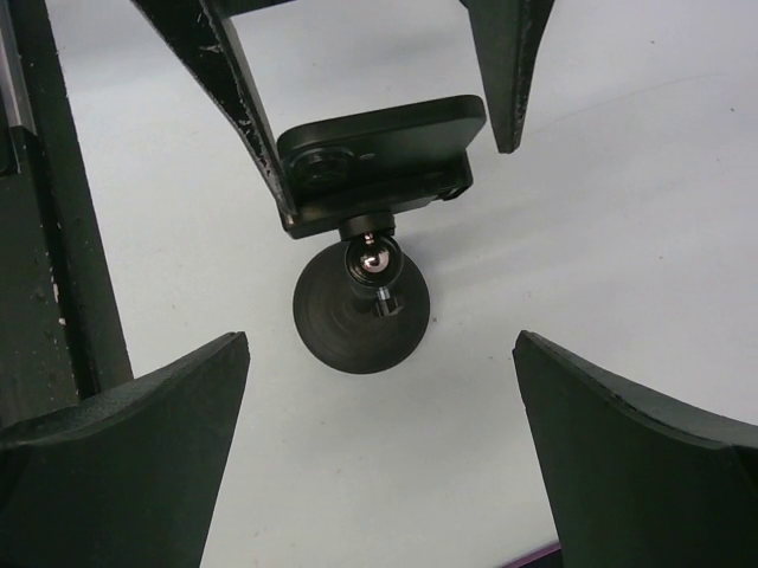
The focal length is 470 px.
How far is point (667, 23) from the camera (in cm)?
45.8
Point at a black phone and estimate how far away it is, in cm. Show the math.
Position in the image: (398, 159)
Edges: (288, 184), (472, 139)
Apparent size = √((472 − 288)² + (184 − 139)²) = 189 px
True size ≈ 7.0 cm
Distance from the camera = focal length × true size / apparent size = 470 × 7.0 / 189 = 17.4 cm
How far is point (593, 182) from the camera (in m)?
0.425
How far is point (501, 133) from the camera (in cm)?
17.8
